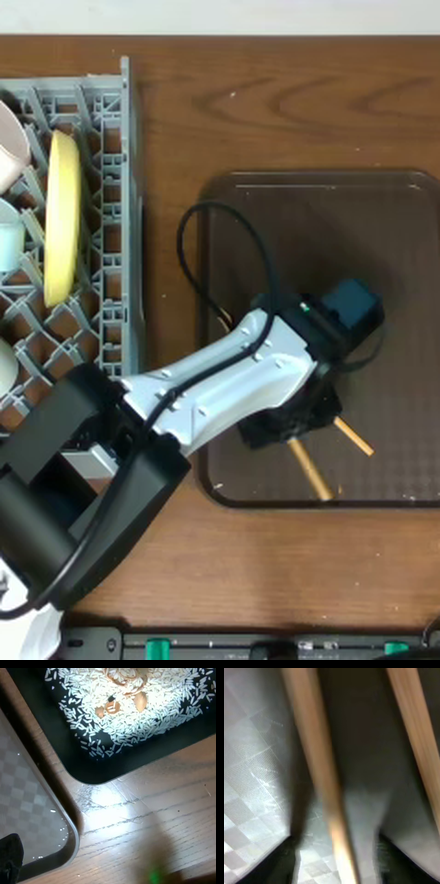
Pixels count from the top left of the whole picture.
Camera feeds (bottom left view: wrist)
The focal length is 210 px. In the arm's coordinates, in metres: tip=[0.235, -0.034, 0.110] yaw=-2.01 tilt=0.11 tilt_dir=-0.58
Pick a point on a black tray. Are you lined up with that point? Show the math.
Black tray: pixel (127, 771)
Going straight down, the gripper lands at: (118, 772)
Gap right in the picture ≈ 0.008 m
Gap up in the picture ≈ 0.014 m
Picture right, in the arm's axes = (cos(yaw), sin(yaw)) = (cos(-2.01), sin(-2.01)) = (-0.425, -0.905)
Picture up, in the arm's axes = (-sin(yaw), cos(yaw)) = (0.905, -0.425)
Move = gap right × picture right + gap up × picture up = 0.008 × (-0.425, -0.905) + 0.014 × (0.905, -0.425) = (0.009, -0.013) m
Target = tip + move = (0.235, -0.034) + (0.009, -0.013) = (0.244, -0.047) m
Length of the move = √(0.009² + (-0.013)²) = 0.016 m
Lined up (within 0.02 m)? 0.016 < 0.02, so yes
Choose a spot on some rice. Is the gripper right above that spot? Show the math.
Rice: pixel (132, 707)
Going straight down, the gripper lands at: (118, 772)
Gap right in the picture ≈ 0.013 m
Gap up in the picture ≈ 0.064 m
Picture right, in the arm's axes = (cos(yaw), sin(yaw)) = (cos(-2.01), sin(-2.01)) = (-0.425, -0.905)
Picture up, in the arm's axes = (-sin(yaw), cos(yaw)) = (0.905, -0.425)
Move = gap right × picture right + gap up × picture up = 0.013 × (-0.425, -0.905) + 0.064 × (0.905, -0.425) = (0.052, -0.039) m
Target = tip + move = (0.235, -0.034) + (0.052, -0.039) = (0.287, -0.073) m
Length of the move = √(0.052² + (-0.039)²) = 0.065 m
Lined up (within 0.02 m)? 0.065 ≥ 0.02, so no
